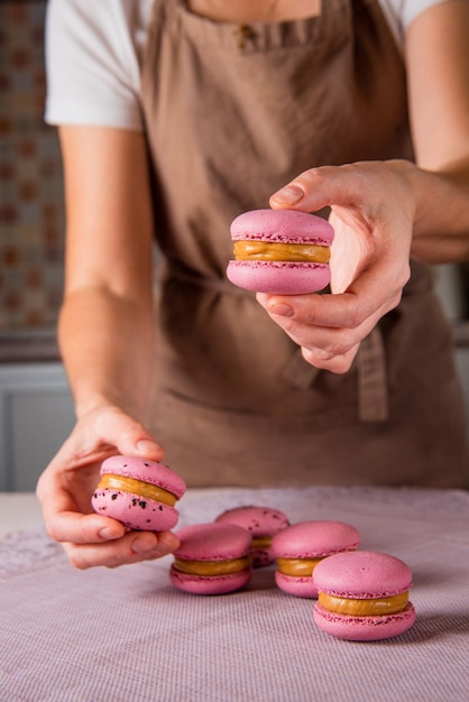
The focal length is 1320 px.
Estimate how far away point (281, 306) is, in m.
0.584
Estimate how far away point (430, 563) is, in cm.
67.3
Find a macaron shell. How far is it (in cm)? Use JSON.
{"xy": [282, 227], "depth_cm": 60.6}
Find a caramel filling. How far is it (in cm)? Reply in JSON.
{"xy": [281, 251], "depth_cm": 60.4}
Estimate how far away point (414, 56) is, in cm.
82.8
